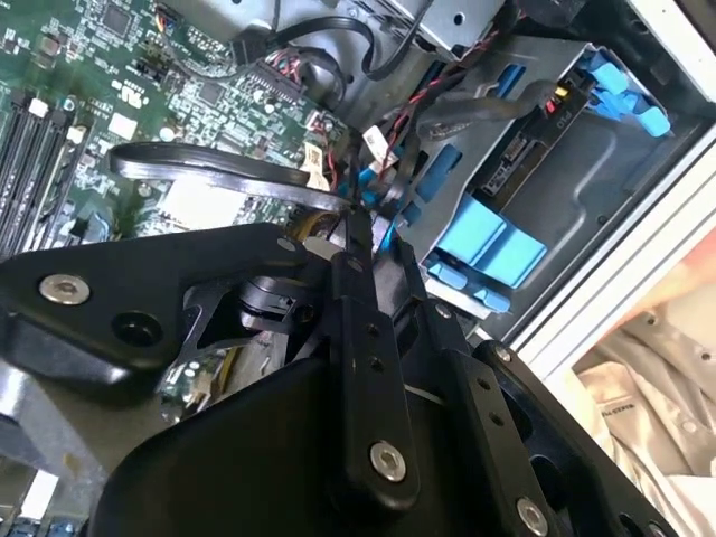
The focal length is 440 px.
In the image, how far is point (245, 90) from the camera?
0.273 m

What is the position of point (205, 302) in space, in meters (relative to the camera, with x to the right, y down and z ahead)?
(-0.031, 0.007, 0.091)

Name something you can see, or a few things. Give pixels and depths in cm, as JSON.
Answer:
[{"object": "green board", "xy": [152, 103], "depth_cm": 26.6}]

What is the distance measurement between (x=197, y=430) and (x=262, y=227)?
0.058 metres

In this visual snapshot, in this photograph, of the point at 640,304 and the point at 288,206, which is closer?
the point at 288,206

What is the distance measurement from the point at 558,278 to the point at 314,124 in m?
0.178

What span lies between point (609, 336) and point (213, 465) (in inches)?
32.92

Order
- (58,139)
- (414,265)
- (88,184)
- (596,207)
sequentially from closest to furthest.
(414,265) → (596,207) → (58,139) → (88,184)

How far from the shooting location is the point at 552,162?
0.839 ft

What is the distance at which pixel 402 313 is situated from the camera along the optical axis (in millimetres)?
124

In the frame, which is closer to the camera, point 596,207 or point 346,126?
point 596,207

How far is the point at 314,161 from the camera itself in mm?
299

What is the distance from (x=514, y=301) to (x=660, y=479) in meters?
0.528

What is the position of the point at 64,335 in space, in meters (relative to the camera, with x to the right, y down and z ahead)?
(-0.041, 0.009, 0.061)

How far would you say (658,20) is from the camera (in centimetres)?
15.4

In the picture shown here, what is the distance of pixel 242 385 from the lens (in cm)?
32.9

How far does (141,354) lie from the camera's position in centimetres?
6.5

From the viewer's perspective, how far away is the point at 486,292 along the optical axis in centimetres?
21.5
